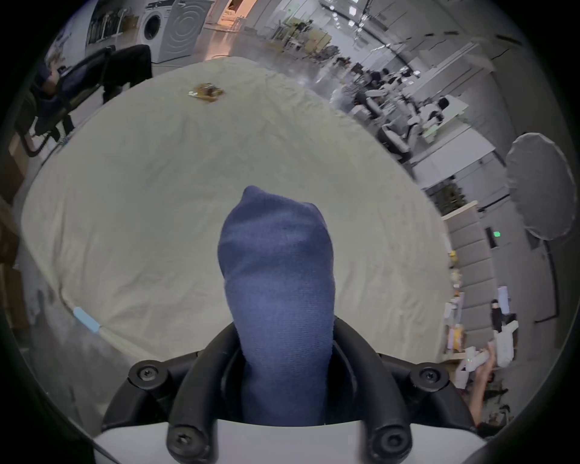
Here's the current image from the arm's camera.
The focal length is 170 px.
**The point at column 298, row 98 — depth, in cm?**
55.9 centimetres

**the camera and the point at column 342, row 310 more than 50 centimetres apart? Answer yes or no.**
no

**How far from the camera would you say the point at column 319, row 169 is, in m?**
0.410 metres

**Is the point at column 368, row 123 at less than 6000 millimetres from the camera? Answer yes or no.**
yes

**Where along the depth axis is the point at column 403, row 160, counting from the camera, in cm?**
234.8 centimetres

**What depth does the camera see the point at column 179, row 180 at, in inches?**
9.1 inches

